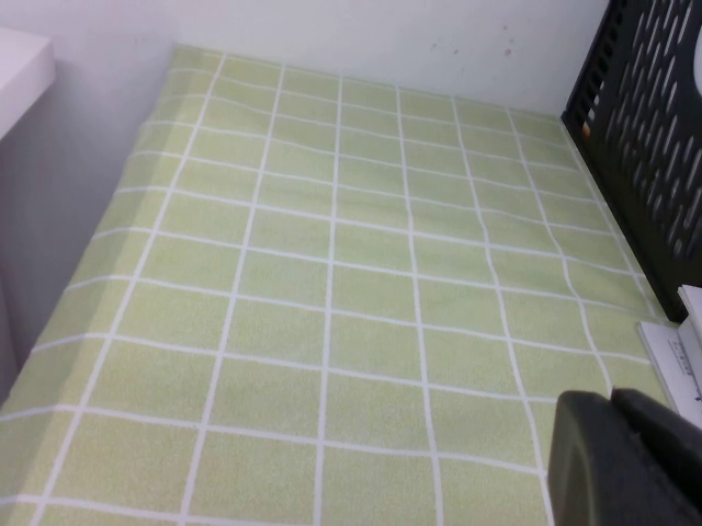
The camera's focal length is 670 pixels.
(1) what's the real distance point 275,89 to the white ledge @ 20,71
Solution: 7.4in
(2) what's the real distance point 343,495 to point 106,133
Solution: 18.3in
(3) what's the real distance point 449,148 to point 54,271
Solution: 17.7in
